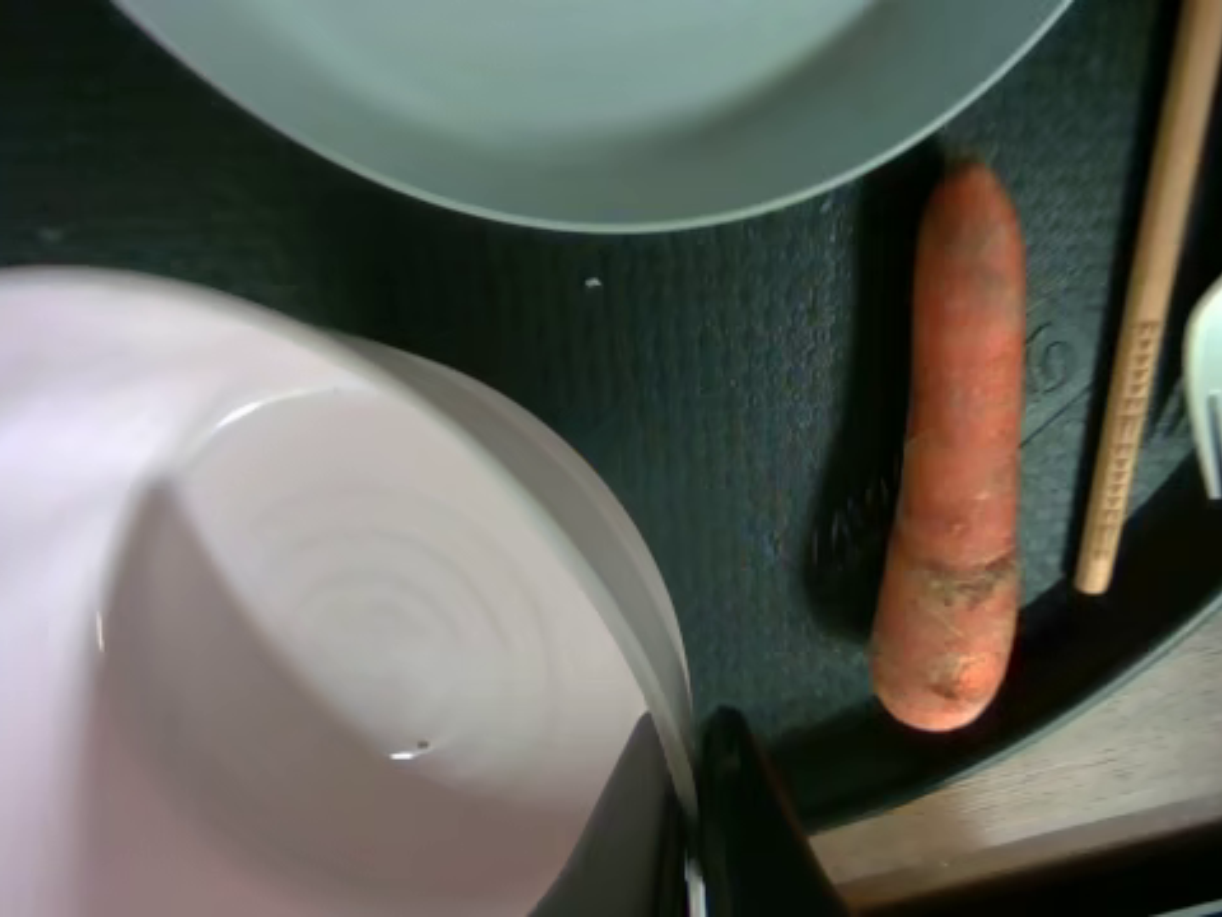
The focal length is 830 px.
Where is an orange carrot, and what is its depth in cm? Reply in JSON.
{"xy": [950, 584], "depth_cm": 17.5}
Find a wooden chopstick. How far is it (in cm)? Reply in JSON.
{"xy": [1134, 380], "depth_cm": 18.3}
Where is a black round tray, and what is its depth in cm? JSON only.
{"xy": [703, 347], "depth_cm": 17.5}
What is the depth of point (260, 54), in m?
0.133
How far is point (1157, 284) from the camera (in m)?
0.174
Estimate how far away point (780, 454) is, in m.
0.189
